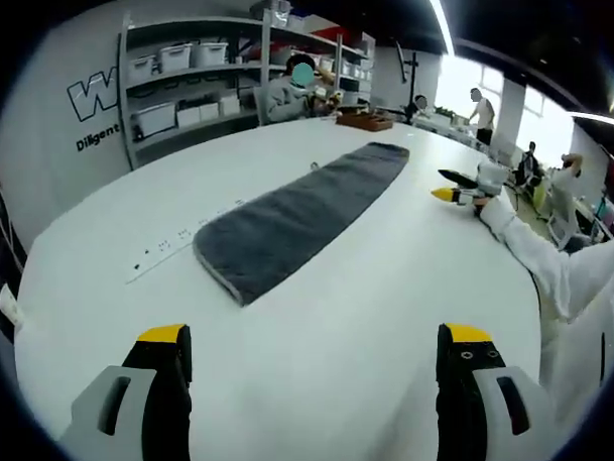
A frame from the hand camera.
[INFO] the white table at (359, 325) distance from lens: 20.7 cm.
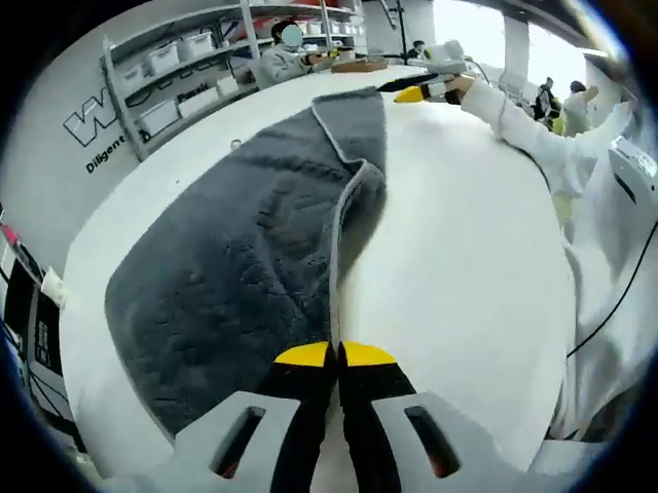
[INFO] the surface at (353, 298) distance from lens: 15.2 cm.
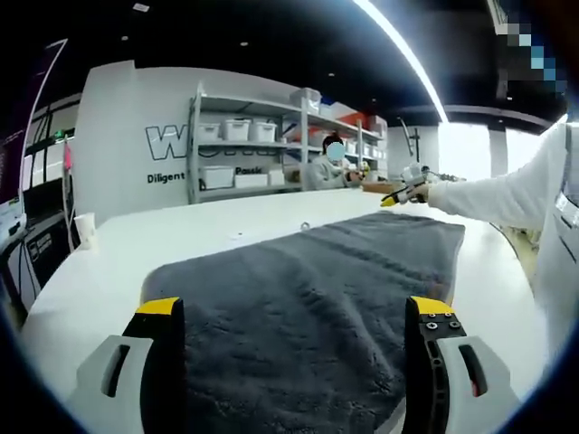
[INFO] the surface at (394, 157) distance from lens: 537.0 cm.
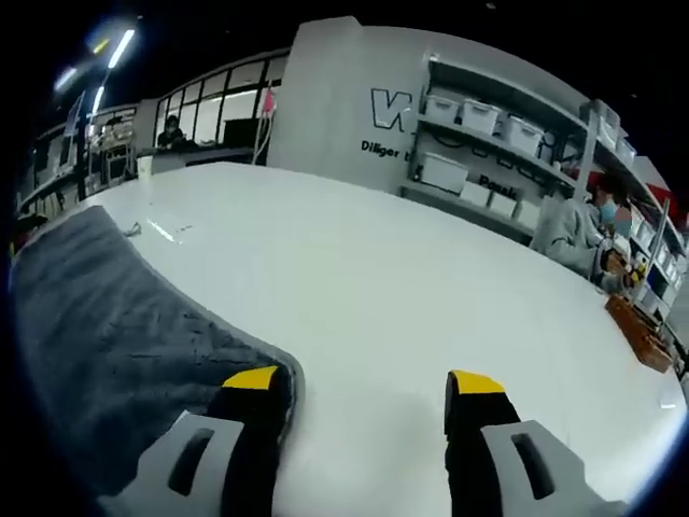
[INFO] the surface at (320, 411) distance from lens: 11.1 cm.
